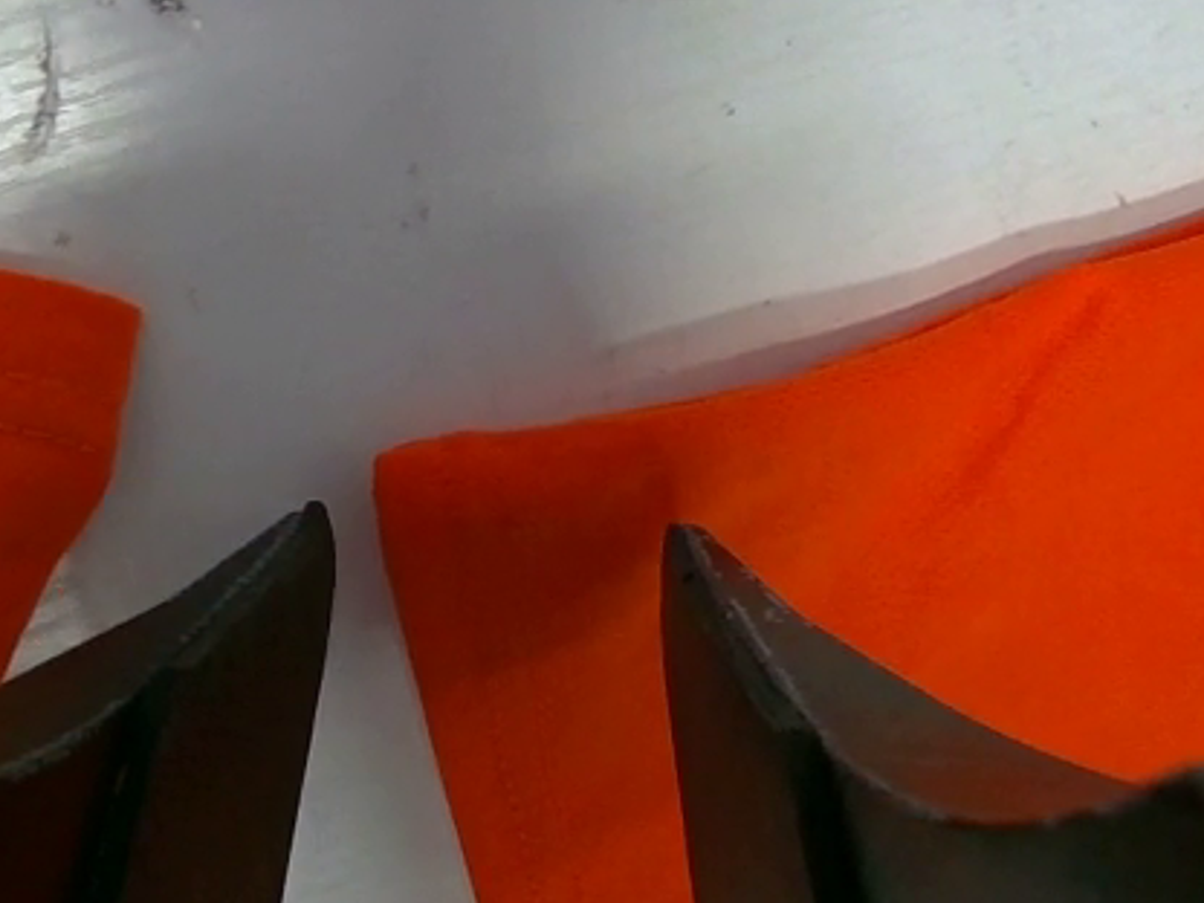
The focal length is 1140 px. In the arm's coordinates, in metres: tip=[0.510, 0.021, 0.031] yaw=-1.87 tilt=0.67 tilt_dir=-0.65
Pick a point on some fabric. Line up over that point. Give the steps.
Fabric: at (1138, 505)
Spot straight below the gripper: (474, 509)
Gap right in the picture ≈ 0.117 m
Gap up in the picture ≈ -0.009 m
Picture right, in the arm's axes = (cos(yaw), sin(yaw)) = (cos(-1.87), sin(-1.87)) = (-0.295, -0.956)
Picture up, in the arm's axes = (-sin(yaw), cos(yaw)) = (0.956, -0.295)
Move = gap right × picture right + gap up × picture up = 0.117 × (-0.295, -0.956) + (-0.009) × (0.956, -0.295) = (-0.043, -0.109) m
Target = tip + move = (0.510, 0.021) + (-0.043, -0.109) = (0.467, -0.088) m
Distance to move = √((-0.043)² + (-0.109)²) = 0.117 m
Already lined up (within 0.02 m)? 0.117 ≥ 0.02, so no
